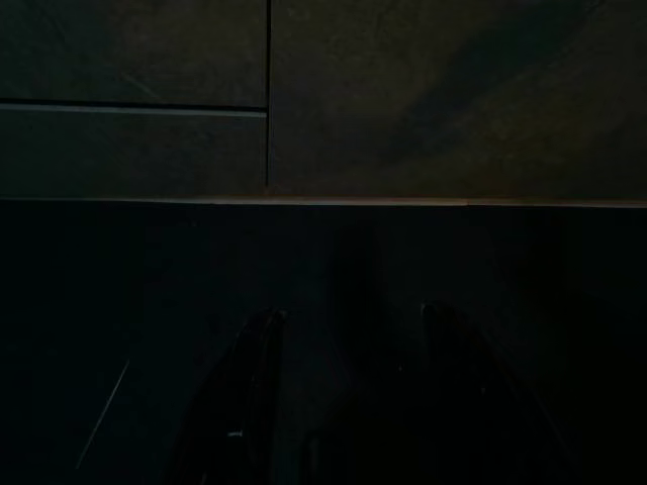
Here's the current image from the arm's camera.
Input: how far between pixel (539, 52) and pixel (205, 58)
a: 447 mm
b: 259 mm
c: 768 mm
d: 151 mm
Output: b: 259 mm
Input: i need the depth for pixel (176, 322)
a: 327 mm
b: 672 mm
Output: b: 672 mm
Input: Depth-wise, which is further back, pixel (437, 144) or pixel (205, 58)?
a: pixel (205, 58)
b: pixel (437, 144)
Output: b: pixel (437, 144)
Input: Estimate the camera's range to pixel (154, 240).
a: 414 mm
b: 694 mm
Output: b: 694 mm
